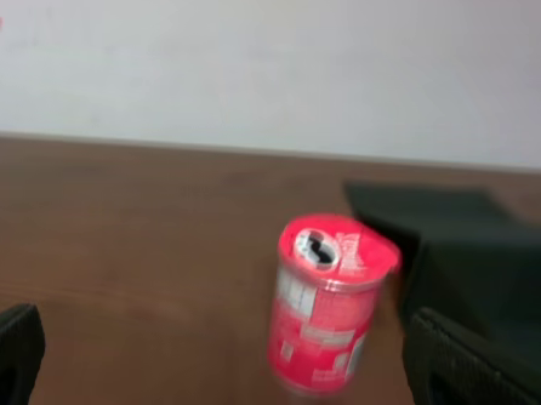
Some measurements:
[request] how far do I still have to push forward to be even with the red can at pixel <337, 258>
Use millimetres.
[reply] 128 mm
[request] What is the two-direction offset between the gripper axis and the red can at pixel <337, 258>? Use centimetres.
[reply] 7.2 cm to the right, 7.4 cm down
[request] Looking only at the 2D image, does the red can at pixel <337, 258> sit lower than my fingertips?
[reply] no
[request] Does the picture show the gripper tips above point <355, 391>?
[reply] yes
